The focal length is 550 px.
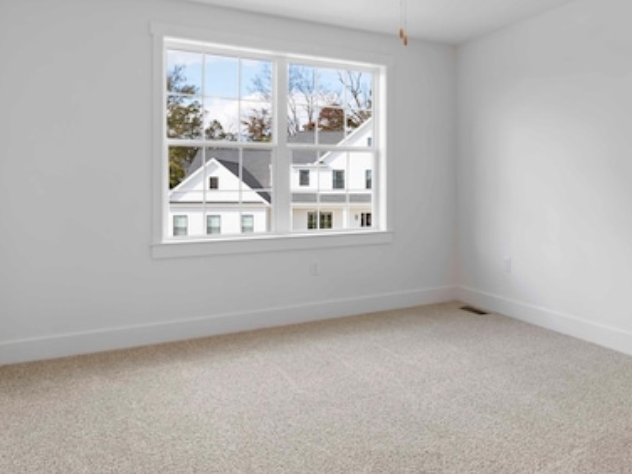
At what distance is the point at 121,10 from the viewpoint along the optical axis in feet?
12.8

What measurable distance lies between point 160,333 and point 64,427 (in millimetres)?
1360

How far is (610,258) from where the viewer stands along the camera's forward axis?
3.51 meters

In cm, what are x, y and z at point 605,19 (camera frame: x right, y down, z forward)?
(198, -149, 339)

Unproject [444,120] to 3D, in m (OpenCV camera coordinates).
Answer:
(1.22, -1.11, 4.99)

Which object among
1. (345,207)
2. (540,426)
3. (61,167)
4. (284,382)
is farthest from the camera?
(345,207)

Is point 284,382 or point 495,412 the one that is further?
point 284,382

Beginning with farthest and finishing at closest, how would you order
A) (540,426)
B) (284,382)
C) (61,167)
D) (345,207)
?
1. (345,207)
2. (61,167)
3. (284,382)
4. (540,426)

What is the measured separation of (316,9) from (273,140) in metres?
1.10

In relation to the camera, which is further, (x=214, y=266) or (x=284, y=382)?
(x=214, y=266)

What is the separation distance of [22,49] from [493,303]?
393 centimetres

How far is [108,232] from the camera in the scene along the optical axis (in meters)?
4.02

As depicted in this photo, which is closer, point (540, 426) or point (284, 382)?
point (540, 426)

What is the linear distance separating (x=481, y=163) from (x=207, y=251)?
7.98 ft

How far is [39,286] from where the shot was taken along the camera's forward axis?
12.7 feet

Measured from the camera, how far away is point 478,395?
2903mm

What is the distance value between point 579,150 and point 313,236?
7.21 feet

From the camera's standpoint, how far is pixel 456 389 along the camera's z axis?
3.02 meters

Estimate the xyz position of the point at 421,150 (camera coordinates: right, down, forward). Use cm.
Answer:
(98, -80, 493)

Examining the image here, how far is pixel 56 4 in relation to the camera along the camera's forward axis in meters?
3.76

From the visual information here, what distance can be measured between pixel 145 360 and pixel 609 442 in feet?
9.13

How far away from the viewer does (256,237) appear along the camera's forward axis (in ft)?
14.5

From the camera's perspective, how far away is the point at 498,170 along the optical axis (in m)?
4.52
